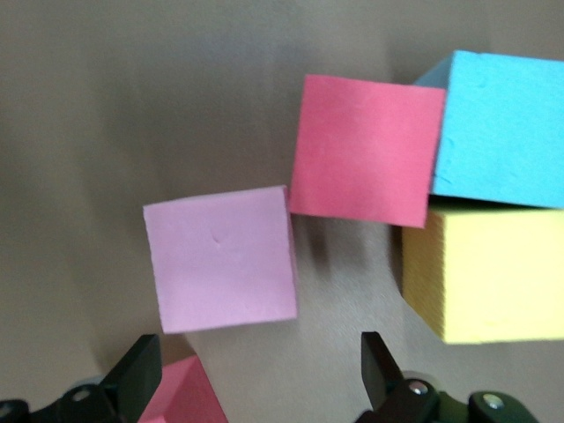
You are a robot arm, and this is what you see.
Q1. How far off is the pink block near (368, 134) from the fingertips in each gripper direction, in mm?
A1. right 46 mm, up 94 mm, back 12 mm

